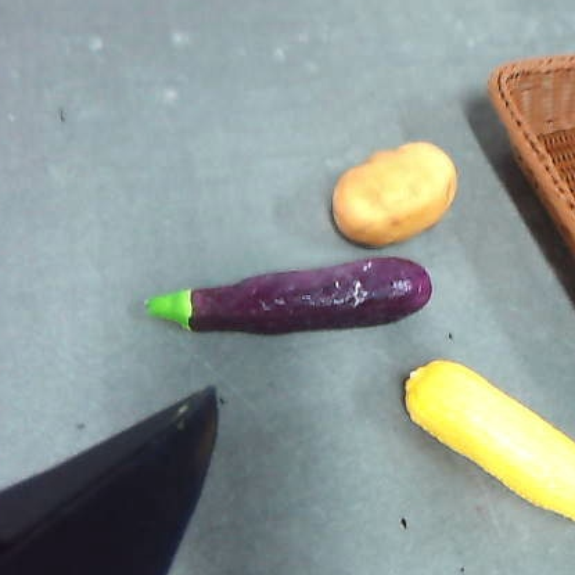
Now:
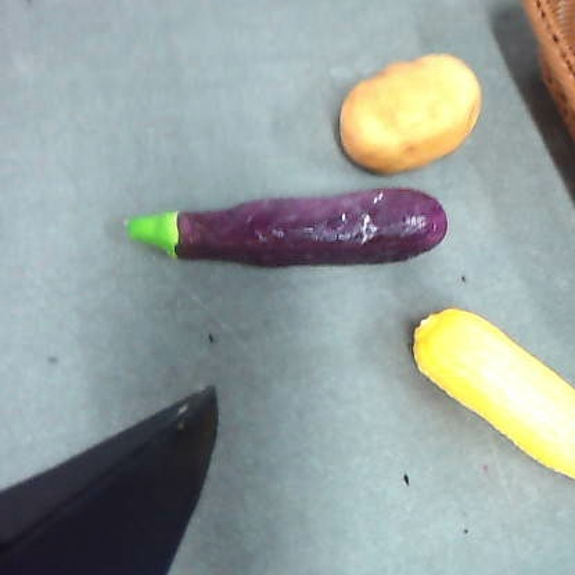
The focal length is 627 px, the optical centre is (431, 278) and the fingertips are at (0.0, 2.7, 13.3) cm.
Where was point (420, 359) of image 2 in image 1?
[411, 408]
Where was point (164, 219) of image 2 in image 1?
[179, 296]
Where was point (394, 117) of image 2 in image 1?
[379, 195]
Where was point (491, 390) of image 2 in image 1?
[477, 432]
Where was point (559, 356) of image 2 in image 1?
[542, 402]
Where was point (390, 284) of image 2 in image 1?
[383, 344]
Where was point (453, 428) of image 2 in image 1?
[446, 474]
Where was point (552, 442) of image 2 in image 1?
[536, 477]
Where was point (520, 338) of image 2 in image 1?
[505, 387]
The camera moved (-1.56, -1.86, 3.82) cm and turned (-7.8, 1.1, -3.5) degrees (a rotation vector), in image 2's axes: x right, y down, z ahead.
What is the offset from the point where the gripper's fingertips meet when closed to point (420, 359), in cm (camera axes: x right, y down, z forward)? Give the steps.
Match in image 1: (411, 408)
Lens distortion: small
Corrected for the turn = (411, 408) rotated by (7.8, -1.1, 3.5) degrees = (394, 319)
Disparity in y = 319 − 359 = -40 px
Pixels from centre = 319 − 278 = 41 px
Depth = (focal length × move down − pixels from centre × move ahead) ÷ disparity = (627 × (-1.86) − 41 × 3.82) ÷ (-40) = (-1166.22 − 156.62) ÷ (-40) = -1322.84 ÷ (-40) = 33.1 cm
Right of the camera = (x − centre x) × depth ÷ focal length = (420 − 431) × 33.1 ÷ 627 = -0.6 cm
Down from the camera = (y − centre y) × depth ÷ focal length = (359 − 278) × 33.1 ÷ 627 = 4.3 cm
Offset = (right, down, depth) − fingertips = (-0.6, 4.3, 33.1) − (0.0, 2.7, 13.3) = (-0.6, 1.6, 19.8) cm
Between the fingers? no
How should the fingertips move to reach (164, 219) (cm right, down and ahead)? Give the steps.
Match in image 1: (179, 296)
Lens distortion: small
Corrected for the turn = (179, 296) rotated by (7.8, -1.1, 3.5) degrees = (165, 194)
Disparity in y = 194 − 219 = -25 px
Pixels from centre = 194 − 278 = -84 px
Depth = (focal length × move down − pixels from centre × move ahead) ÷ disparity = (627 × (-1.86) − (-84) × 3.82) ÷ (-25) = (-1166.22 − (-320.88)) ÷ (-25) = -845.34 ÷ (-25) = 33.8 cm
Right of the camera = (x − centre x) × depth ÷ focal length = (164 − 431) × 33.8 ÷ 627 = -14.4 cm
Down from the camera = (y − centre y) × depth ÷ focal length = (219 − 278) × 33.8 ÷ 627 = -3.2 cm
Offset = (right, down, depth) − fingertips = (-14.4, -3.2, 33.8) − (0.0, 2.7, 13.3) = (-14.4, -5.9, 20.5) cm
Between the fingers? no
